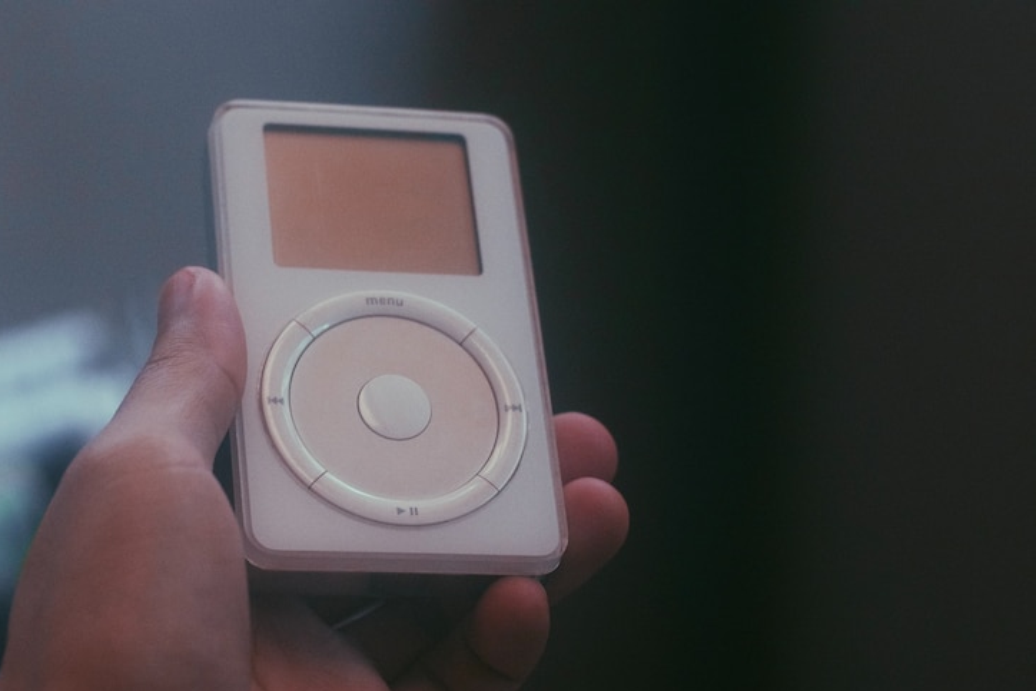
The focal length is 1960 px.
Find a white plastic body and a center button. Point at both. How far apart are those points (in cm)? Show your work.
White plastic body: at (295, 291), depth ≈ 39.6 cm
Center button: at (395, 407), depth ≈ 38.8 cm
Difference in the image plane ≈ 3.1 cm
Depth difference = 39.6 − 38.8 = 0.8 cm
Total distance = √(difference in the image plane² + depth difference²) = √(3.1² + 0.8²) = 3.2 cm
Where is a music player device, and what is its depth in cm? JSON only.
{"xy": [385, 345], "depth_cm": 39.5}
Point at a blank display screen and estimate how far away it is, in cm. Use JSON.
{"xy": [371, 201], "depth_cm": 41.4}
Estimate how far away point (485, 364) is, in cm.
39.8
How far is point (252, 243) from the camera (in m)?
0.398
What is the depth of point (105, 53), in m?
0.492
